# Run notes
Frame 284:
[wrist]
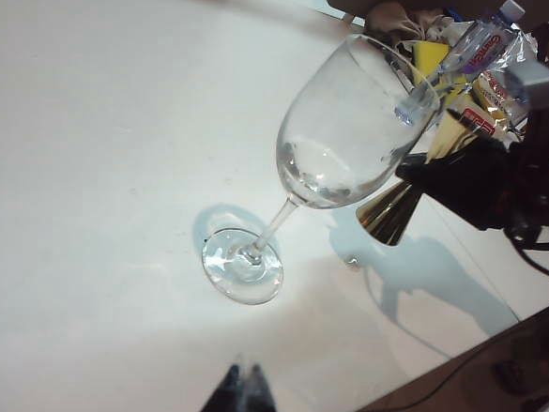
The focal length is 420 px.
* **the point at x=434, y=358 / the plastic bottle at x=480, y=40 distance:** 0.448 metres.
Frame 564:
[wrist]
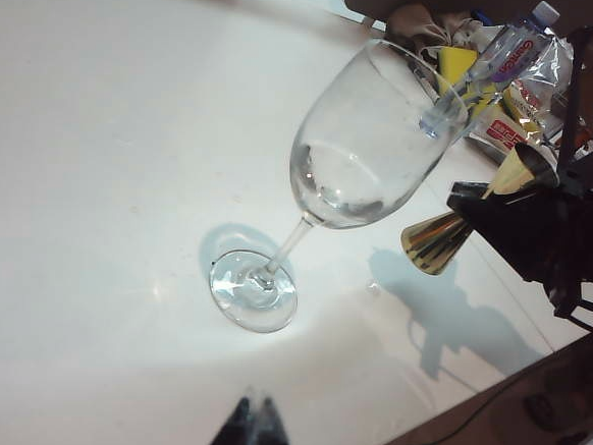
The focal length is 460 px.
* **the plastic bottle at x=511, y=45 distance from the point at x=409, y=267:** 0.342 metres.
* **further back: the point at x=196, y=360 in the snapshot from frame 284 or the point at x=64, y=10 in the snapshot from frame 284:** The point at x=64, y=10 in the snapshot from frame 284.
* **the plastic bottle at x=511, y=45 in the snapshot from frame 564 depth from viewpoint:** 0.606 metres.
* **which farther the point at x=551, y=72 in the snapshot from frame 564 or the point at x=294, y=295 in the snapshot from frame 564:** The point at x=551, y=72 in the snapshot from frame 564.
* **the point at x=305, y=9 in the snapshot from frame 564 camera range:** 0.840 metres.
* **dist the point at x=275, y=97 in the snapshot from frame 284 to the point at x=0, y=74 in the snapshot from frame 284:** 0.317 metres.
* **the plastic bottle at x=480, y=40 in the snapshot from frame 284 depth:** 0.600 metres.
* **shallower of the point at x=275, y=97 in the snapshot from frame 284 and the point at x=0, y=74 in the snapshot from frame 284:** The point at x=0, y=74 in the snapshot from frame 284.
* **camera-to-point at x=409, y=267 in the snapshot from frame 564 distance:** 0.488 metres.
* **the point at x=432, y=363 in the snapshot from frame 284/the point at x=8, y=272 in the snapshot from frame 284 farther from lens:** The point at x=432, y=363 in the snapshot from frame 284.
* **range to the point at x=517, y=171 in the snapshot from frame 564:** 0.337 metres.
